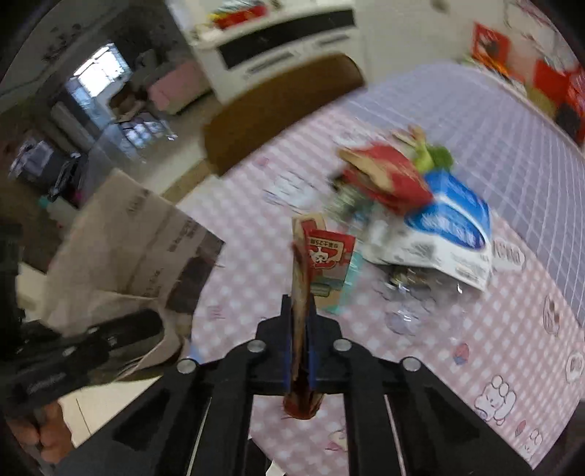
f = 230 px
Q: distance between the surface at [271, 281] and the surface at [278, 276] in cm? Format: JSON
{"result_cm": 1.0}
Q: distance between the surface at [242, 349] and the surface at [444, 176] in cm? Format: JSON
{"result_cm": 27.1}
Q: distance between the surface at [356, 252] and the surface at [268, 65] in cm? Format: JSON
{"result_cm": 104.2}
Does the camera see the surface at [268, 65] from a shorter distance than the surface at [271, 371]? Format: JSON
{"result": false}
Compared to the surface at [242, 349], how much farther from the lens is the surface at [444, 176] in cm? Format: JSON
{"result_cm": 13.9}
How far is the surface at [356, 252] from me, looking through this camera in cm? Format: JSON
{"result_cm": 27.0}
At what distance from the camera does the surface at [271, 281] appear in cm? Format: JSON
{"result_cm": 28.0}
